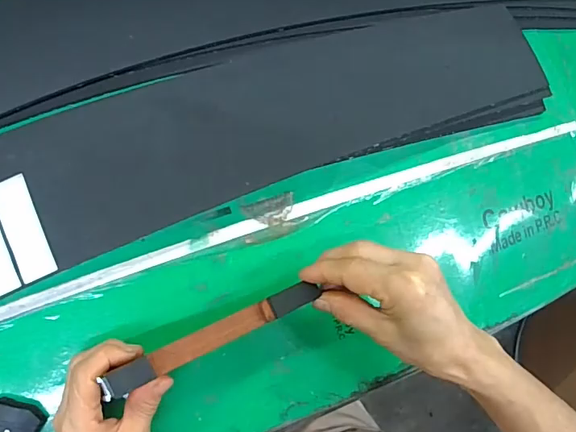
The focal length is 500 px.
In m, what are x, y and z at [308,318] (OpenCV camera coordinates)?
(0.016, 0.077, 0.367)

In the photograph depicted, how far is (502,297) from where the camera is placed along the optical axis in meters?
0.422

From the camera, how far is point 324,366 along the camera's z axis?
1.200 feet

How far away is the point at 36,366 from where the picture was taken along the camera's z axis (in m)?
0.308

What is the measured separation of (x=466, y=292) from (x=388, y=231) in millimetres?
94

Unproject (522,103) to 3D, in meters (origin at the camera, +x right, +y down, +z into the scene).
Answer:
(0.234, -0.117, 0.446)

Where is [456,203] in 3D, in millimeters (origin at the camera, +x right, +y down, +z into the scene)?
(148, -13, 419)

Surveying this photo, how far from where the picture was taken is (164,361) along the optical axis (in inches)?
10.95

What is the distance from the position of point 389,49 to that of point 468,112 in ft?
0.316

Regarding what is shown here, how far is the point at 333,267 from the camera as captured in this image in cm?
30.6

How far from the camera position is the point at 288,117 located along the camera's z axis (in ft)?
1.157

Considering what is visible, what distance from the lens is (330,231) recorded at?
0.386m

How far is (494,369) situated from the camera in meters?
0.287

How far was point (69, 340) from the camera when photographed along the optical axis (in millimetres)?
318
